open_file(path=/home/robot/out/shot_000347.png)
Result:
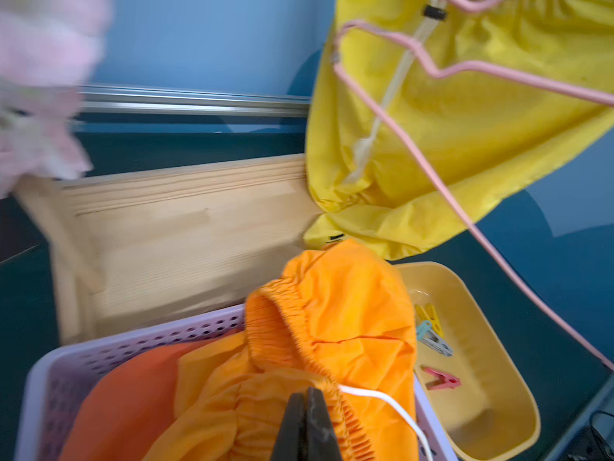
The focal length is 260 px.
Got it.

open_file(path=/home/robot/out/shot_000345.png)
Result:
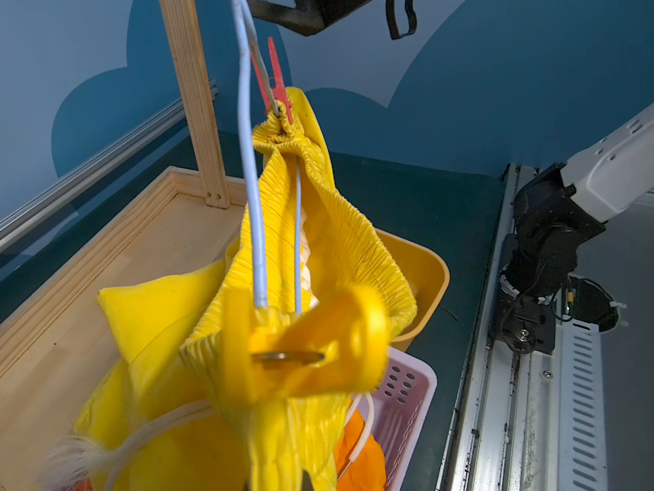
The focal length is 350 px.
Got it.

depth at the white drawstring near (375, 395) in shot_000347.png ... 0.225 meters
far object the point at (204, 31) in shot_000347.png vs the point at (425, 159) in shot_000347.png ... the point at (204, 31) in shot_000347.png
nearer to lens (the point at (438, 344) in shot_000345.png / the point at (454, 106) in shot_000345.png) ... the point at (438, 344) in shot_000345.png
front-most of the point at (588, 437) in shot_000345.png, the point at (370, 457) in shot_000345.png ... the point at (370, 457) in shot_000345.png
